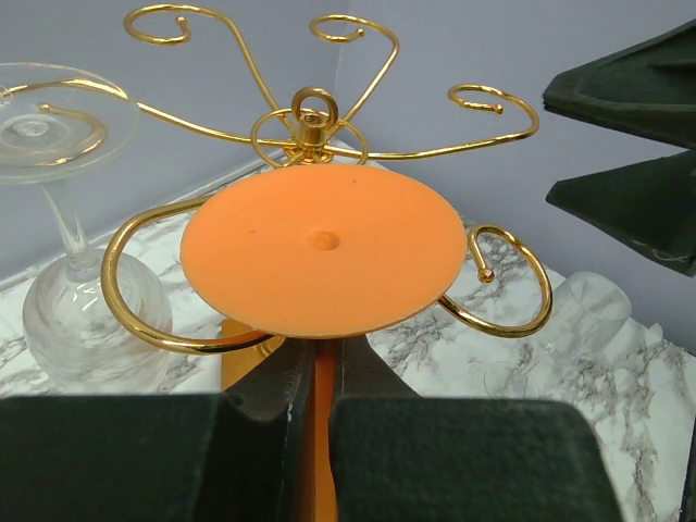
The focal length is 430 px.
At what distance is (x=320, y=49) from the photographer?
2.317 feet

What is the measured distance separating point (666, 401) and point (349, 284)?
0.62 metres

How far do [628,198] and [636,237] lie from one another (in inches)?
0.89

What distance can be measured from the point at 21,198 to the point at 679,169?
0.58 m

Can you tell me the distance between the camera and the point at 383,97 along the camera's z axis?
0.75m

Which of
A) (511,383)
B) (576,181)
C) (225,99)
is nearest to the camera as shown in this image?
(576,181)

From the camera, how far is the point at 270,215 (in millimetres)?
121

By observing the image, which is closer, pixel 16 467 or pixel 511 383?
pixel 16 467

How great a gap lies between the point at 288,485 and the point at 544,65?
0.65 m

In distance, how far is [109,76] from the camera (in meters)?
0.45

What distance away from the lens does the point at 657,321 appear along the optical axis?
0.65 metres

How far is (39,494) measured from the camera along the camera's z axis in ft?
0.10

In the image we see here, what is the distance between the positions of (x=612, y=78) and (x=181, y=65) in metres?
0.50

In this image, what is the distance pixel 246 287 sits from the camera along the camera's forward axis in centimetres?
10.0

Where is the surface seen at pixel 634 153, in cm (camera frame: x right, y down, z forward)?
(37.3, -14.8, 55.6)

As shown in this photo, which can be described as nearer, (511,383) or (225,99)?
(511,383)

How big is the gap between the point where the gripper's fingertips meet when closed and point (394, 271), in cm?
5.2

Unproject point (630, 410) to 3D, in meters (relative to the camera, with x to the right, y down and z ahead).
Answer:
(0.343, 0.177, 0.518)

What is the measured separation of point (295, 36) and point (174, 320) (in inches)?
17.85

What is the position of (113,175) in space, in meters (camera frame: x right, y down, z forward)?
(-0.298, -0.114, 0.529)

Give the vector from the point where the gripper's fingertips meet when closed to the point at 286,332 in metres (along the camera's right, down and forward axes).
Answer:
(-0.007, -0.005, -0.059)

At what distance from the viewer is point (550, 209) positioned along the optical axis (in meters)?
0.66

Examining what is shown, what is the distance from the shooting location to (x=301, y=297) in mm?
97

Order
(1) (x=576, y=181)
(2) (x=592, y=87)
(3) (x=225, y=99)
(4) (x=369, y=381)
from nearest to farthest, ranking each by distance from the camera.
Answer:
(4) (x=369, y=381) < (2) (x=592, y=87) < (1) (x=576, y=181) < (3) (x=225, y=99)

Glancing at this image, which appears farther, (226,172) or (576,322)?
(226,172)

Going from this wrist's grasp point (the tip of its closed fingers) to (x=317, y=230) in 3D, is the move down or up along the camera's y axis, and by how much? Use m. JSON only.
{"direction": "up", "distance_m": 0.029}

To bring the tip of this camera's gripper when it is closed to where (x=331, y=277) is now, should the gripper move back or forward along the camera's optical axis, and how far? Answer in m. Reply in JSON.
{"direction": "back", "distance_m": 0.047}
